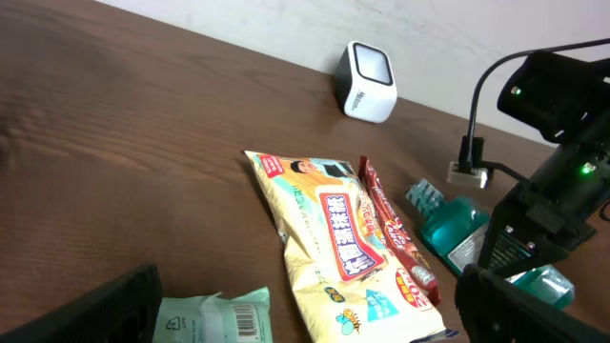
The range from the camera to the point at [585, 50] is 64.4 cm.
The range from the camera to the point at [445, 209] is 34.4 cm.
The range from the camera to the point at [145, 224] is 24.6 cm.
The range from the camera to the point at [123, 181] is 26.6 cm.
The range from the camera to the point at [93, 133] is 29.0 cm.
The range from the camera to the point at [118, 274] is 21.2 cm.
